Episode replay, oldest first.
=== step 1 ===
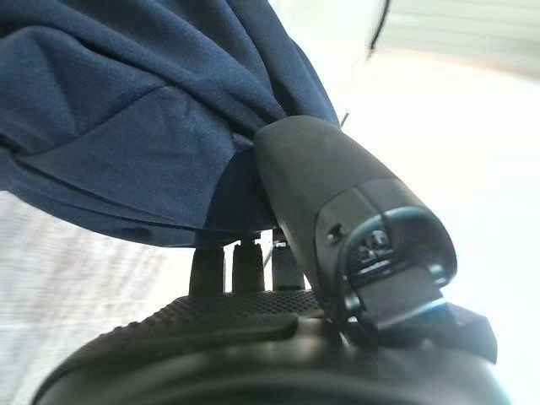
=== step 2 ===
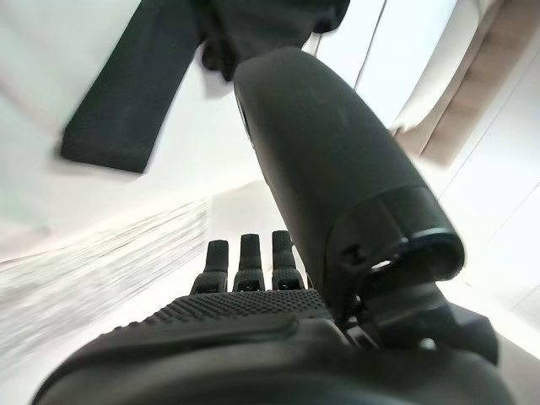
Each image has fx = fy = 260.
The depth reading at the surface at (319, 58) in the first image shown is 1.79 metres.
